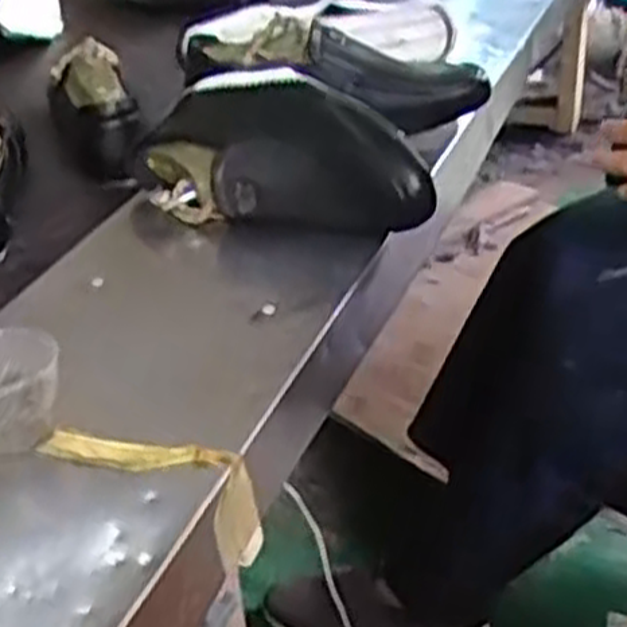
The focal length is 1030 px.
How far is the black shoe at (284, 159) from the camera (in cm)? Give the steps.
Edge pixels: (132, 163), (432, 178)
Real size parallel to the image plane ≈ 22.2 cm
Apparent size = √((432 − 132)² + (178 − 163)²) = 300 px
Distance from the camera = focal length × real size ÷ apparent size = 1030 × 22.2 ÷ 300 = 76.2 cm
